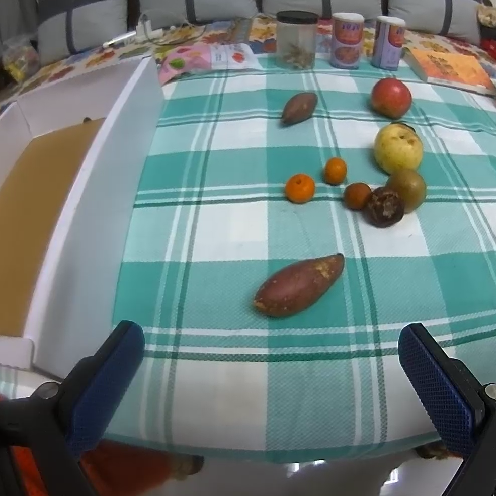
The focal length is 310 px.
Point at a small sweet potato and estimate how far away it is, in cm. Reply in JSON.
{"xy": [297, 285], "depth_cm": 24.3}
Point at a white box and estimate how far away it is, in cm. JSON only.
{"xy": [67, 322], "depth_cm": 18.5}
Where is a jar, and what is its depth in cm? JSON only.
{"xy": [297, 27], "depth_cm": 49.9}
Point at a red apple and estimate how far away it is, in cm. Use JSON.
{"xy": [392, 99], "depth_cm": 41.4}
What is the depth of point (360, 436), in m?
0.197
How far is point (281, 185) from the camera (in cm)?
35.9
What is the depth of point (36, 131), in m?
0.468
